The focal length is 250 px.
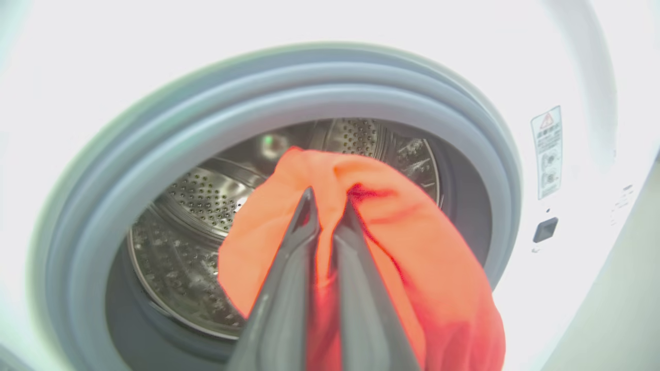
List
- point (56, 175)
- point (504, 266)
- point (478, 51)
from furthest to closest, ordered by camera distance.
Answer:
1. point (504, 266)
2. point (478, 51)
3. point (56, 175)

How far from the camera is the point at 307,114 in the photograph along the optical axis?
5.29 inches

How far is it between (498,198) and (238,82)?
203 millimetres

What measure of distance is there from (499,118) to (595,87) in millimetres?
69

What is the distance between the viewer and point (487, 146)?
17.2 cm

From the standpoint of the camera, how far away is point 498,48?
14.3cm

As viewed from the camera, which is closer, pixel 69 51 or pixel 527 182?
pixel 69 51

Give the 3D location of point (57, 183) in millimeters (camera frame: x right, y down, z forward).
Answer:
(-135, 2, 121)

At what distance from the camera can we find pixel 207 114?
0.405 feet

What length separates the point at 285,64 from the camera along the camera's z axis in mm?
122

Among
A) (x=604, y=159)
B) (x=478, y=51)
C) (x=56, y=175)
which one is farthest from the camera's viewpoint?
(x=604, y=159)

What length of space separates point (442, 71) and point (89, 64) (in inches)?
6.71

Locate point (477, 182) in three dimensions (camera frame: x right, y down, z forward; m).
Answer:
(0.116, 0.003, 0.197)

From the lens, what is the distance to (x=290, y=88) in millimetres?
127

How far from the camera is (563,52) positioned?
0.495ft

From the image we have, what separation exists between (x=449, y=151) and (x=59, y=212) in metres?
0.24

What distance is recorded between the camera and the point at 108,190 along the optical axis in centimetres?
12.8

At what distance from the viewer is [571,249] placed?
0.24 metres

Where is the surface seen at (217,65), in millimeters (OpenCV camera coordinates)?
(-51, -52, 116)

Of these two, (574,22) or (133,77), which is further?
(574,22)

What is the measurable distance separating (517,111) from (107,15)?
0.23 m

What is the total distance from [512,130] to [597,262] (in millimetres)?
211

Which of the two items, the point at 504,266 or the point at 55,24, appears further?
the point at 504,266
